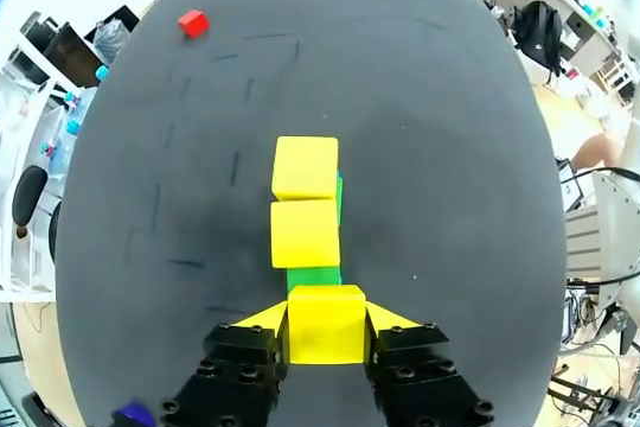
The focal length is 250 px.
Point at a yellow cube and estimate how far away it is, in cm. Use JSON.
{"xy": [305, 174], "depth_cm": 11.8}
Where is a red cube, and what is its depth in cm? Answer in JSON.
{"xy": [193, 21], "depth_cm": 23.1}
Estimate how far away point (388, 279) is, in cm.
19.4
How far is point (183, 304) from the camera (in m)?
0.187
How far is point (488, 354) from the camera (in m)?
0.176
